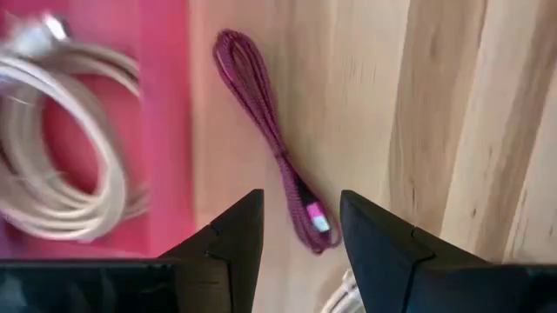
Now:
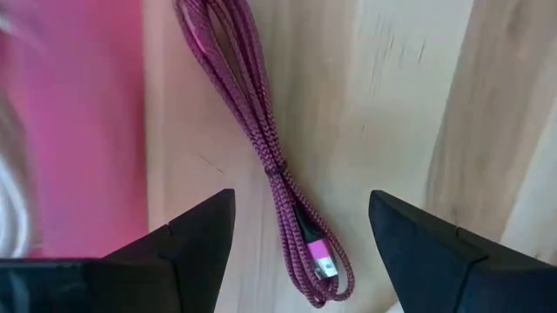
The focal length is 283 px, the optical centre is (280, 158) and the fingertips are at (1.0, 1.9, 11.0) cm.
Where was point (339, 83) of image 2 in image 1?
[321, 95]
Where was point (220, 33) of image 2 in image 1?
[241, 68]
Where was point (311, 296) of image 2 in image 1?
[312, 248]
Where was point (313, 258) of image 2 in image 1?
[311, 218]
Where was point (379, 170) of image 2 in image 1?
[353, 154]
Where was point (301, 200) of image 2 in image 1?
[300, 176]
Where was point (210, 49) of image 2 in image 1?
[235, 79]
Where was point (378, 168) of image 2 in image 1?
[352, 153]
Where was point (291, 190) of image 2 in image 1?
[293, 170]
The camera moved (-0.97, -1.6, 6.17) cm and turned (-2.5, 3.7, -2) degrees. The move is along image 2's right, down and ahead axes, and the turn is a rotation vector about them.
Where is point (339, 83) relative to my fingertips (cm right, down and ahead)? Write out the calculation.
In image 1: (321, 95)
Lens distortion: small
Corrected for the turn = (321, 95) rotated by (2.5, -3.7, 2) degrees = (305, 84)
Shift in x = 305 - 339 = -34 px
Pixels from centre = 305 - 280 = 25 px
Depth = (focal length · move right - pixels from centre · move ahead) / shift = (283 · (-0.97) - 25 · 6.17) / (-34) = (-274.51 - 154.25) / (-34) = -428.76 / (-34) = 12.6 cm
Right of the camera = (x - centre x) · depth / focal length = (339 - 280) · 12.6 / 283 = 2.6 cm
Down from the camera = (y - centre y) · depth / focal length = (83 - 158) · 12.6 / 283 = -3.3 cm
Offset = (right, down, depth) - fingertips = (2.6, -3.3, 12.6) - (1.0, 1.9, 11.0) = (1.6, -5.2, 1.6) cm
Would closing now pinch that exact spot? no
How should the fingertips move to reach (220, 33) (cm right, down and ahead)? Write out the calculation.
In image 1: (241, 68)
Lens distortion: small
Corrected for the turn = (241, 68) rotated by (2.5, -3.7, 2) degrees = (225, 51)
Shift in y = 51 - 33 = 18 px
Pixels from centre = 51 - 158 = -107 px
Depth = (focal length · move down - pixels from centre · move ahead) / shift = (283 · (-1.6) - (-107) · 6.17) / 18 = (-452.8 - (-660.19)) / 18 = 207.39 / 18 = 11.5 cm
Right of the camera = (x - centre x) · depth / focal length = (220 - 280) · 11.5 / 283 = -2.4 cm
Down from the camera = (y - centre y) · depth / focal length = (33 - 158) · 11.5 / 283 = -5.1 cm
Offset = (right, down, depth) - fingertips = (-2.4, -5.1, 11.5) - (1.0, 1.9, 11.0) = (-3.4, -7.0, 0.5) cm
Would closing now pinch that exact spot? no
